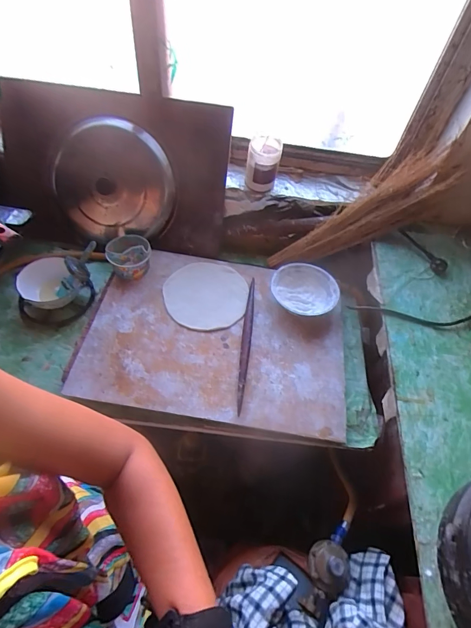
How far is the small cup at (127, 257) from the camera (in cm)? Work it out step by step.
Opposite edges: (104, 253), (151, 253)
Physical span: about 11.7 cm
Span in pixels = 151 - 104 = 47 px
Focal length: about 360 px
Distance from the camera = focal length * physical span / span in pixels = 360 * 11.7 / 47 = 89.6 cm
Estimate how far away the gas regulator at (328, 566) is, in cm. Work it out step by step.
Opposite edges: (328, 539), (328, 597)
Physical span: about 11.1 cm
Span in pixels = 597 - 539 = 58 px
Distance from the camera = focal length * physical span / span in pixels = 360 * 11.1 / 58 = 68.9 cm
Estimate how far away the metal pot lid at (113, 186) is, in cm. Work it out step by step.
Opposite edges: (105, 117), (105, 242)
Physical span: about 32.3 cm
Span in pixels = 242 - 117 = 125 px
Distance from the camera = focal length * physical span / span in pixels = 360 * 32.3 / 125 = 93.0 cm
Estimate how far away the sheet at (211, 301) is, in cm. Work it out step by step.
Opposite edges: (162, 294), (248, 294)
Physical span: about 21.6 cm
Span in pixels = 248 - 162 = 86 px
Distance from the camera = focal length * physical span / span in pixels = 360 * 21.6 / 86 = 90.4 cm
